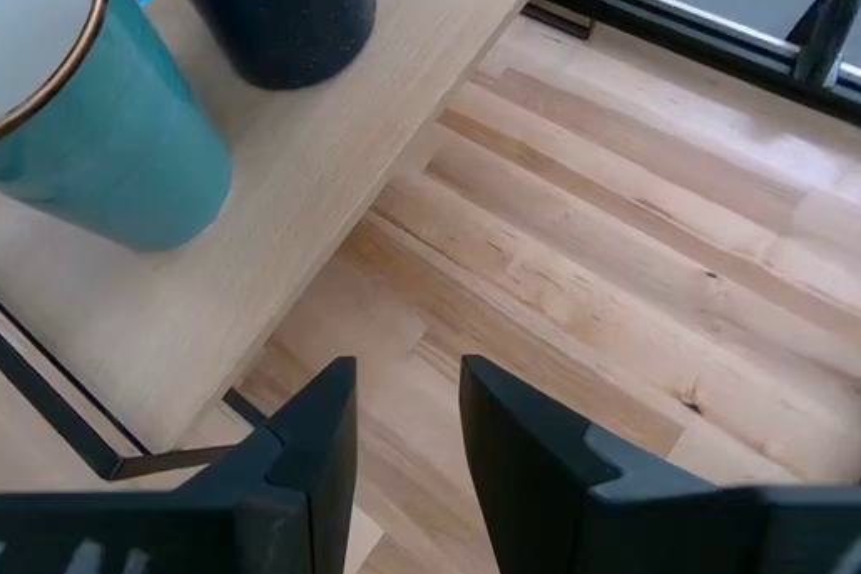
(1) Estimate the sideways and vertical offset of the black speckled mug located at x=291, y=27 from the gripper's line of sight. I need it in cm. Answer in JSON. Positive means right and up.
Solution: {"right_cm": -4.3, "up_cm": 7.9}
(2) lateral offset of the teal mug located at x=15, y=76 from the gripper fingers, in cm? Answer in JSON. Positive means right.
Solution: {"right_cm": -12.0}
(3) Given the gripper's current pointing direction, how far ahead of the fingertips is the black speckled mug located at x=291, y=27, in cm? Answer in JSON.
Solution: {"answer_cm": 17.1}
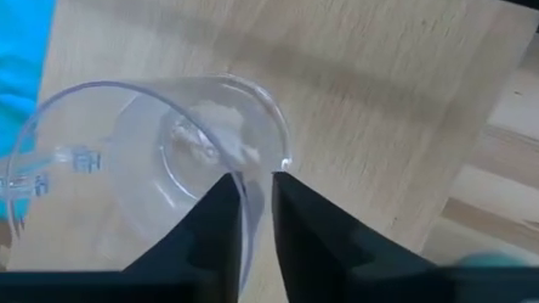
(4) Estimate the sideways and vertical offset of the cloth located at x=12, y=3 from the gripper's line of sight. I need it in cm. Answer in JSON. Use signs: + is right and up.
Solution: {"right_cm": -21.2, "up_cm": 3.0}
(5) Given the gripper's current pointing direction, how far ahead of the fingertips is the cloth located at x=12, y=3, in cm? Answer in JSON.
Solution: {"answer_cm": 29.0}
